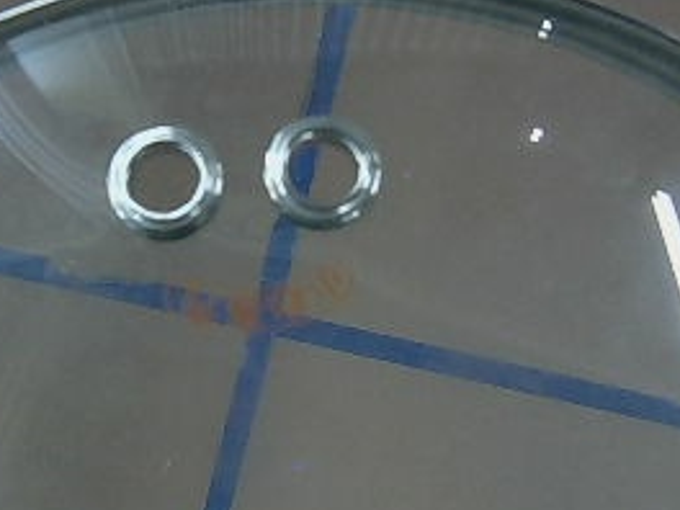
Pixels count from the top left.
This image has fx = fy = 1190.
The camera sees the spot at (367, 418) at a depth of 422 mm.
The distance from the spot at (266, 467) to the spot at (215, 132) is 236 mm.
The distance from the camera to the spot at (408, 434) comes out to 416 mm.
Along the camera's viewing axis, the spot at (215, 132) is 215 mm out.
